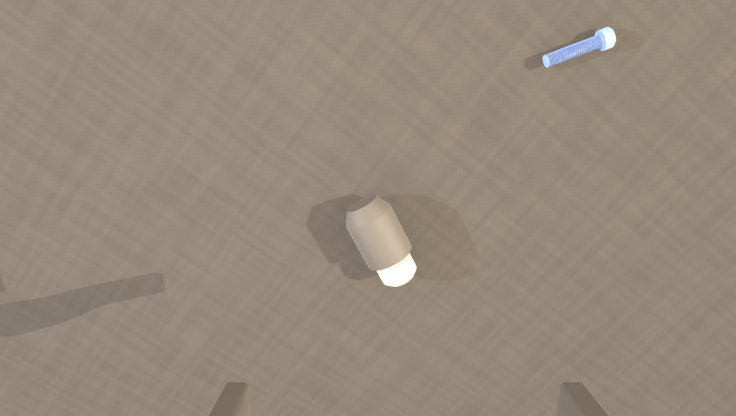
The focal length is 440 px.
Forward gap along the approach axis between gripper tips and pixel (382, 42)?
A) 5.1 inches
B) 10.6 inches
A
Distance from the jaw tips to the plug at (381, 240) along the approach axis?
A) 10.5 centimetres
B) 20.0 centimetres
A
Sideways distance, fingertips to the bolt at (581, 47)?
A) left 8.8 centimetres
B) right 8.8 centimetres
B
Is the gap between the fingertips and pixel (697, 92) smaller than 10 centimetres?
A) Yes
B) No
B
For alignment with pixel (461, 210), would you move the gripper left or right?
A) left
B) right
B
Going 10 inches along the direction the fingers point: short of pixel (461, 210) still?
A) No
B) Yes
A
